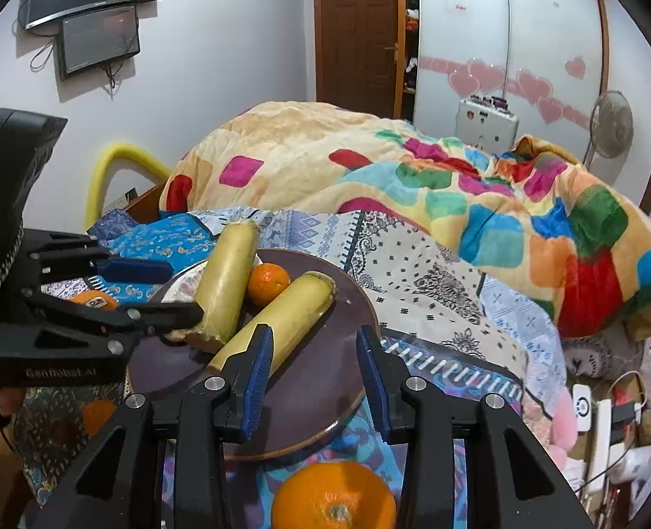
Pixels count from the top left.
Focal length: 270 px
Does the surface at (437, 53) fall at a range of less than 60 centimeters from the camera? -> no
